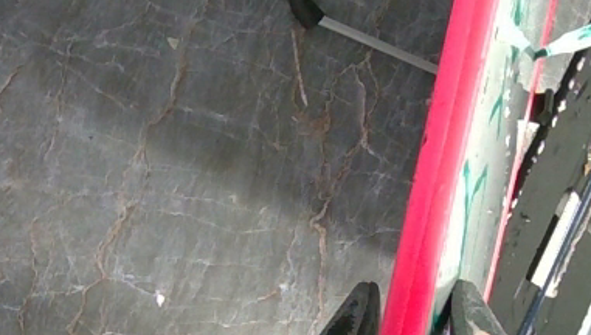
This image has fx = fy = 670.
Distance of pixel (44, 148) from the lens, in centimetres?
27.0 cm
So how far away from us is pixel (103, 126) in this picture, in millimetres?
280 mm
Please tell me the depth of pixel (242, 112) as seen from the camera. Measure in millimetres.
309 mm
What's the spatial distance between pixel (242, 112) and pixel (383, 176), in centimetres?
8.5 cm
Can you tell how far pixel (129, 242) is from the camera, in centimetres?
28.8 cm
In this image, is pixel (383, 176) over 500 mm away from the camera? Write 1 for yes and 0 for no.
0
